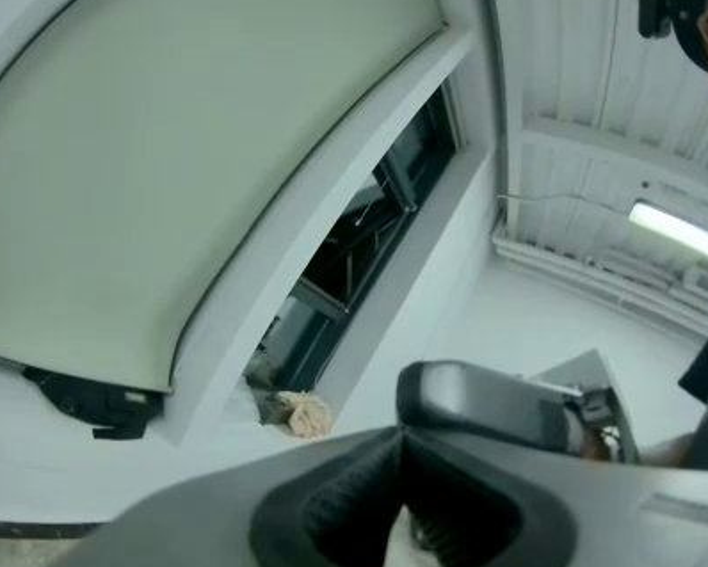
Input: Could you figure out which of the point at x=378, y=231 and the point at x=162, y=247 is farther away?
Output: the point at x=378, y=231
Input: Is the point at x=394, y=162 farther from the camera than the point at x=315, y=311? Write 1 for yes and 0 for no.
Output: 0
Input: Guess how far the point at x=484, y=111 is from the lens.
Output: 1.35 meters
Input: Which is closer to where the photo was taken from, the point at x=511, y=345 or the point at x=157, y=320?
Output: the point at x=157, y=320
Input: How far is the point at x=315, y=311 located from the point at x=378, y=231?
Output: 0.61 meters
